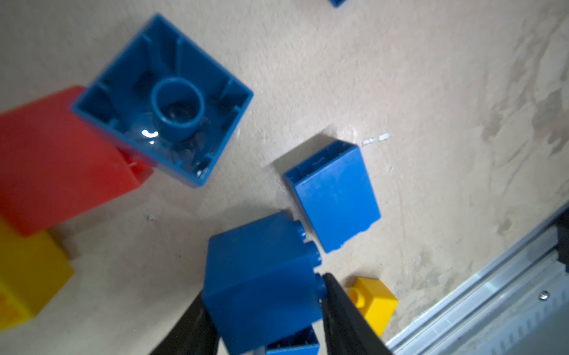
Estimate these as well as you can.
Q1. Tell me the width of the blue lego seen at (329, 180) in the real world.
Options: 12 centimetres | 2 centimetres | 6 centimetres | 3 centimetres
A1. 3 centimetres

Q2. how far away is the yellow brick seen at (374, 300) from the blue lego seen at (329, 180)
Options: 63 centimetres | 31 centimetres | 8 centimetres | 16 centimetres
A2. 8 centimetres

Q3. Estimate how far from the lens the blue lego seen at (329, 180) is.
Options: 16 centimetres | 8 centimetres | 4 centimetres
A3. 8 centimetres

